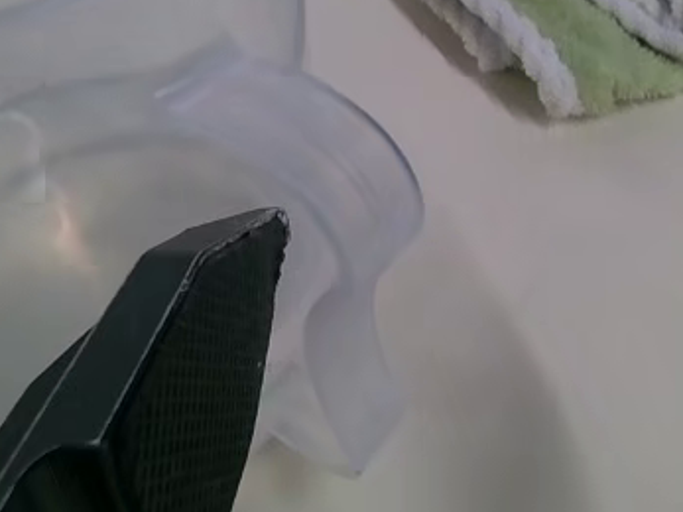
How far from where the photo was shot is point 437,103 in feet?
0.699

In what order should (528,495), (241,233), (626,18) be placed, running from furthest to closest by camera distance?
(626,18) > (528,495) > (241,233)

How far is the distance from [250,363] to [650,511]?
0.093 meters

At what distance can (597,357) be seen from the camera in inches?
6.45

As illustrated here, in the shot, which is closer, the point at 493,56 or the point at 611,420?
the point at 611,420

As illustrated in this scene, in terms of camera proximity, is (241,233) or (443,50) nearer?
(241,233)

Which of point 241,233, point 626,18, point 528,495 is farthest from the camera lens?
point 626,18

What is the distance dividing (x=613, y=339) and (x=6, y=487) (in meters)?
0.135

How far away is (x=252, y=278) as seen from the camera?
3.63 inches

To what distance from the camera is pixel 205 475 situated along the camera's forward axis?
77 millimetres

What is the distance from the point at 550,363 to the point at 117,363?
11.6cm

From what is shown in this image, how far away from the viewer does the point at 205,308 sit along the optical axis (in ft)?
0.252

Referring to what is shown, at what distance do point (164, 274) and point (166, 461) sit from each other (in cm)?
1.7

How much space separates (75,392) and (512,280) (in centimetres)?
12.7

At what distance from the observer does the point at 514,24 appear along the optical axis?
0.208 m

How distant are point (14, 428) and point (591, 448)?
0.118 m

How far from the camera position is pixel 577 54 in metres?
0.205

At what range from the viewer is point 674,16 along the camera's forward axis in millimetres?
214

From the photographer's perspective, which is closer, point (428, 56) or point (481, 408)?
point (481, 408)

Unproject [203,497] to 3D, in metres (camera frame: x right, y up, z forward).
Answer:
(-0.012, -0.022, 0.076)

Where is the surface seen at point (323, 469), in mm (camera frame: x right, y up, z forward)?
(-3, -40, 152)

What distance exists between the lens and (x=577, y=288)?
0.174 metres

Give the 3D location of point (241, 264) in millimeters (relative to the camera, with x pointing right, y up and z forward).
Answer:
(-11, -1, 88)
